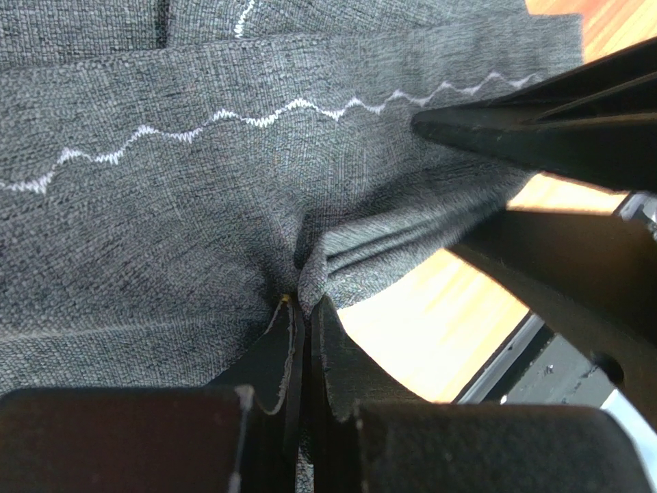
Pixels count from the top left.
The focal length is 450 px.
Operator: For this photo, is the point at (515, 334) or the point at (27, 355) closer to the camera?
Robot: point at (27, 355)
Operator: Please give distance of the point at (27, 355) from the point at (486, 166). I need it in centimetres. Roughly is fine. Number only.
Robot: 16
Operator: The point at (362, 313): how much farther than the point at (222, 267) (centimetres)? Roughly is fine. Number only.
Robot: 5
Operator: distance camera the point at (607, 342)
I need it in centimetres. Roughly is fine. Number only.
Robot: 12
